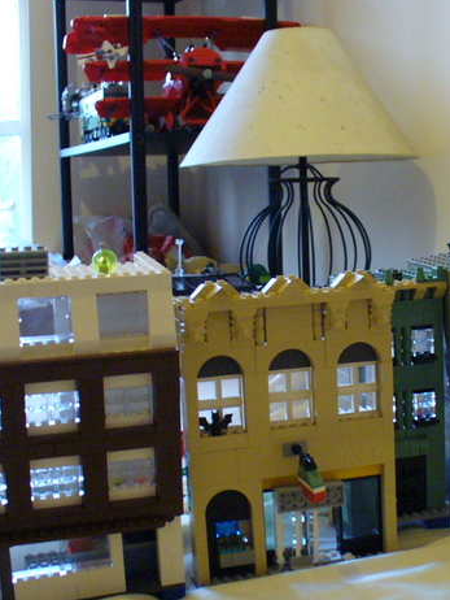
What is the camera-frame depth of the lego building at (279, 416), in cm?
79.1
